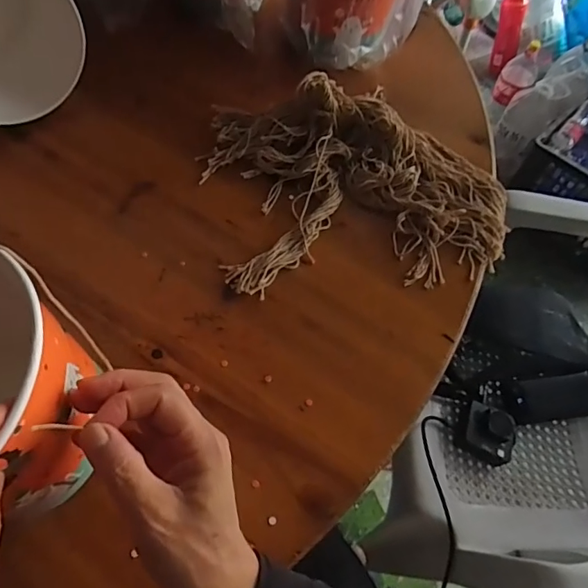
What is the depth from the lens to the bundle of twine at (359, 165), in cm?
48.3
